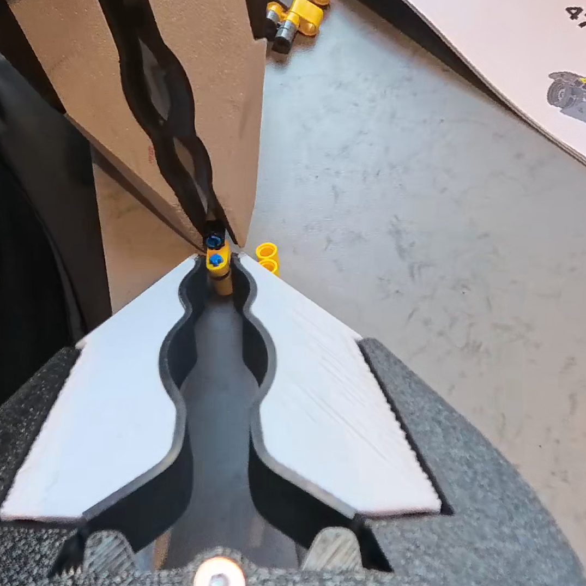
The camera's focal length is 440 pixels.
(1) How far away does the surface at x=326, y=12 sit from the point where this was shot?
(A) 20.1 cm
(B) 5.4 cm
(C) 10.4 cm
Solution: (A) 20.1 cm
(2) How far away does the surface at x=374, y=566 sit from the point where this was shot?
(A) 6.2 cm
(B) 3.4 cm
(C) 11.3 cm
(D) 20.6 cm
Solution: (A) 6.2 cm
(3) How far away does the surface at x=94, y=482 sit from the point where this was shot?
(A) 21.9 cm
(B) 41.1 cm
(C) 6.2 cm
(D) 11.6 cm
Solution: (C) 6.2 cm
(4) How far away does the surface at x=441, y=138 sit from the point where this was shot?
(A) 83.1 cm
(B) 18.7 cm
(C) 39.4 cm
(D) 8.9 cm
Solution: (B) 18.7 cm
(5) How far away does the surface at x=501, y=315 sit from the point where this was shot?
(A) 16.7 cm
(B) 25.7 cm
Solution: (A) 16.7 cm
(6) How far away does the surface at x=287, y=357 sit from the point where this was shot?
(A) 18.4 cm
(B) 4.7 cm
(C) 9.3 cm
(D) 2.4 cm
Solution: (C) 9.3 cm
